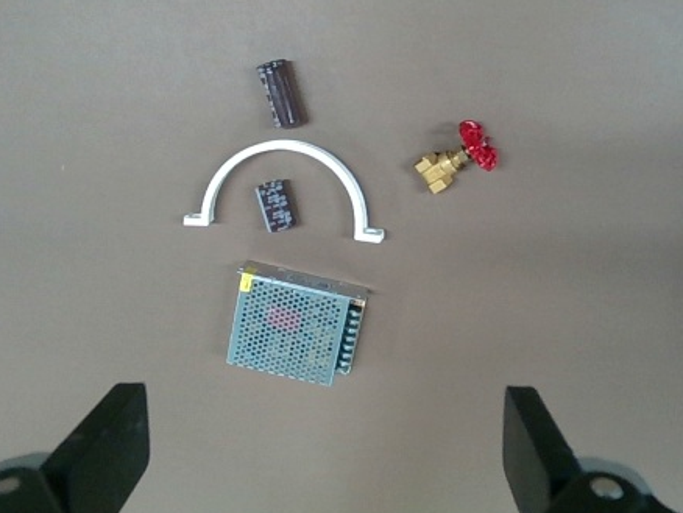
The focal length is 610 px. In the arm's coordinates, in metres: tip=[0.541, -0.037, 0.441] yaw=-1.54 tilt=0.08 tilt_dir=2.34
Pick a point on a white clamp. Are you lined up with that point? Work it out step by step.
White clamp: at (367, 234)
Where the gripper would land: (381, 188)
Offset right in the image ≈ -0.013 m
Offset up in the image ≈ -0.044 m
Image right, in the arm's axes = (cos(yaw), sin(yaw)) = (cos(-1.54), sin(-1.54)) = (0.031, -1.000)
Image up, in the arm's axes = (-sin(yaw), cos(yaw)) = (1.000, 0.031)
Move = offset right · image right + offset up · image up = -0.013 · (0.031, -1.000) + (-0.044) · (1.000, 0.031) = (-0.044, 0.012) m
Target = tip + move = (0.541, -0.037) + (-0.044, 0.012) = (0.497, -0.025) m
Distance to move = √((-0.044)² + 0.012²) = 0.046 m
Lined up (within 0.02 m)? 0.046 ≥ 0.02, so no
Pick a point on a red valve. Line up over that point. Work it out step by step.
Red valve: at (477, 145)
Where the gripper would land: (381, 188)
Offset right in the image ≈ 0.090 m
Offset up in the image ≈ 0.043 m
Image right, in the arm's axes = (cos(yaw), sin(yaw)) = (cos(-1.54), sin(-1.54)) = (0.031, -1.000)
Image up, in the arm's axes = (-sin(yaw), cos(yaw)) = (1.000, 0.031)
Move = offset right · image right + offset up · image up = 0.090 · (0.031, -1.000) + 0.043 · (1.000, 0.031) = (0.046, -0.089) m
Target = tip + move = (0.541, -0.037) + (0.046, -0.089) = (0.587, -0.126) m
Distance to move = √(0.046² + (-0.089)²) = 0.100 m
Already lined up (within 0.02 m)? 0.100 ≥ 0.02, so no
